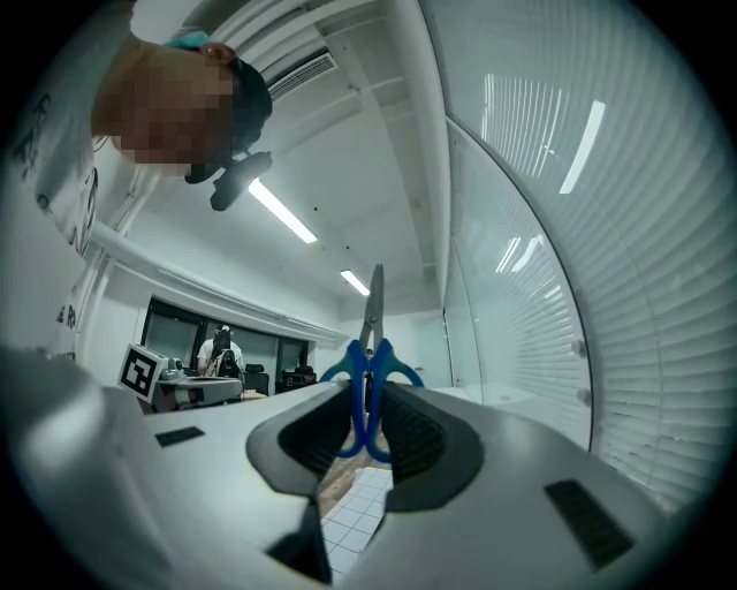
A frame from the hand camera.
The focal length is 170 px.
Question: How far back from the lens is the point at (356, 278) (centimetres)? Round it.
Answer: 340

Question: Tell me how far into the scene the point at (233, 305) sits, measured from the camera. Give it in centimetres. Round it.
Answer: 235

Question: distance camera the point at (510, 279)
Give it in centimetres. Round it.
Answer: 59

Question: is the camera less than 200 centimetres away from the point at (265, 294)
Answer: No.

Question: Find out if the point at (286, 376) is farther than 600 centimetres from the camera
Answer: No.

